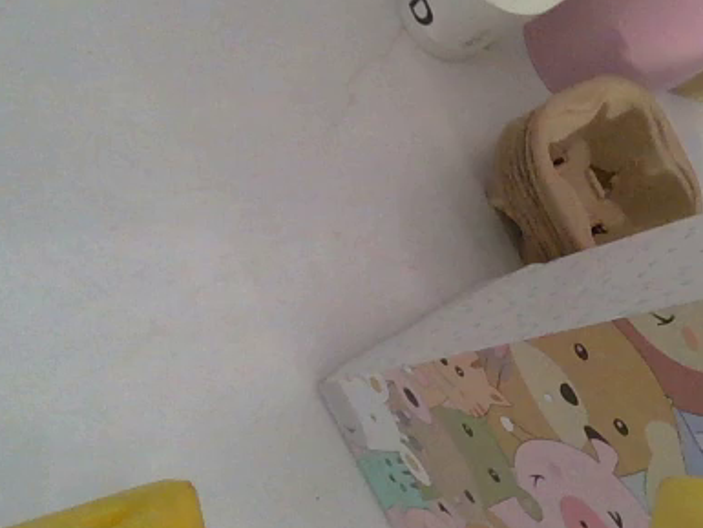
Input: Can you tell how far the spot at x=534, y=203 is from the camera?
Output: around 353 millimeters
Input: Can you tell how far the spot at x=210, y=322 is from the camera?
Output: around 335 millimeters
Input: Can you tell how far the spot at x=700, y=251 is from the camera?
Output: around 195 millimeters
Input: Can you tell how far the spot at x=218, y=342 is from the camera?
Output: around 335 millimeters
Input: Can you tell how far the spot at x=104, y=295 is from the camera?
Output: around 320 millimeters
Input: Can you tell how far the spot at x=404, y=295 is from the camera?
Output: around 380 millimeters
